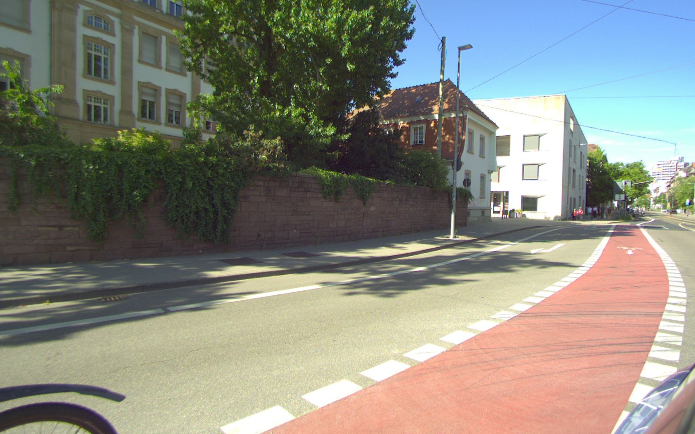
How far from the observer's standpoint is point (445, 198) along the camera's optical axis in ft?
76.6

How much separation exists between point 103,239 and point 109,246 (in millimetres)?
217

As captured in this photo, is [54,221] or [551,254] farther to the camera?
[551,254]

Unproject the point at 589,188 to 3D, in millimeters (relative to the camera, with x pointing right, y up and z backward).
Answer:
(42913, 4940, -70328)

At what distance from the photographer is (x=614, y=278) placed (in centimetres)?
876

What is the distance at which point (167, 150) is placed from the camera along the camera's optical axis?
33.0 feet

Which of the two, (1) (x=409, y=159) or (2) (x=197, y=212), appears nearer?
(2) (x=197, y=212)

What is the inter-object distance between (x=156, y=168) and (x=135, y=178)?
1.75 ft

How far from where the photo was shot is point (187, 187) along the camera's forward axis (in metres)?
10.1

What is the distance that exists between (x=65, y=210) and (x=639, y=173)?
85209mm

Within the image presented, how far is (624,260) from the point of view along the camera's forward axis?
1175cm

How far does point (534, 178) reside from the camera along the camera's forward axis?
150 ft

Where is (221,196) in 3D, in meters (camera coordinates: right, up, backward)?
(-3.47, 0.55, -10.65)

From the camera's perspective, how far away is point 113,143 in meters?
9.48

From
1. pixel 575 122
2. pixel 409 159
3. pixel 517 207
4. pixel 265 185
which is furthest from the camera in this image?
pixel 575 122

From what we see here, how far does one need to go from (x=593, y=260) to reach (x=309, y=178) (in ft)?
29.6

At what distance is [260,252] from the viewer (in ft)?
36.7

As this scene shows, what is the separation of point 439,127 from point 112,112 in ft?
76.7

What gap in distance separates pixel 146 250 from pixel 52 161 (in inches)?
110

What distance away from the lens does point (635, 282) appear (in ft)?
27.1

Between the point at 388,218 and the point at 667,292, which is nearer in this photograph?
the point at 667,292

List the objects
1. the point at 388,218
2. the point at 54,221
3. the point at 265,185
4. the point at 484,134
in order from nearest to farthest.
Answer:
the point at 54,221
the point at 265,185
the point at 388,218
the point at 484,134

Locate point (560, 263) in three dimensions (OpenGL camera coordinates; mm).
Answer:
(6001, -1248, -11214)
